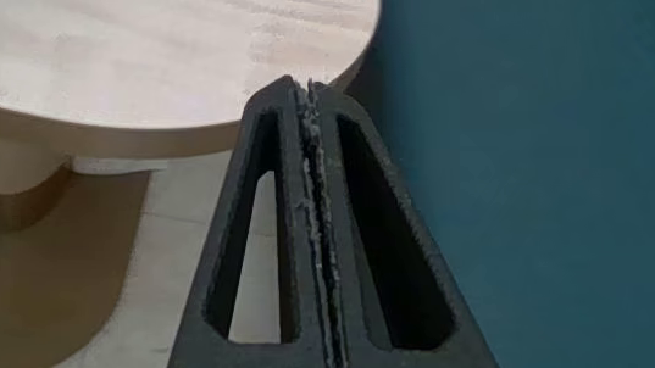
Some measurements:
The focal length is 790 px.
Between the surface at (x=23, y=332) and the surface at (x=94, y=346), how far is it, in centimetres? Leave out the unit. 9.8
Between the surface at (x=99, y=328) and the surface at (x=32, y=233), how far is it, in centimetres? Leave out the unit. 18.4
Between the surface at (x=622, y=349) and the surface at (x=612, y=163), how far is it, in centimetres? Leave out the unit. 22.6
